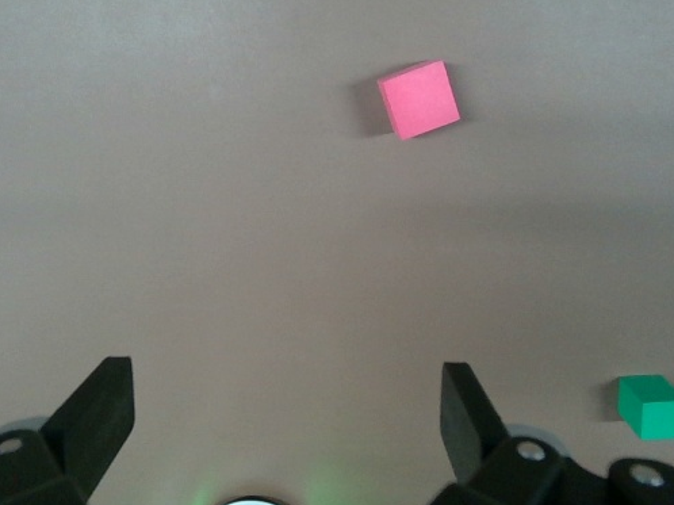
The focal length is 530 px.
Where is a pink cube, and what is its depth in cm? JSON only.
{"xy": [417, 92], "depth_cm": 49.5}
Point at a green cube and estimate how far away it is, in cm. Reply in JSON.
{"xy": [651, 406], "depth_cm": 58.2}
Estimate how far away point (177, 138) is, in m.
0.572
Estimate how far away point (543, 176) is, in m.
0.571
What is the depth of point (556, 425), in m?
0.646
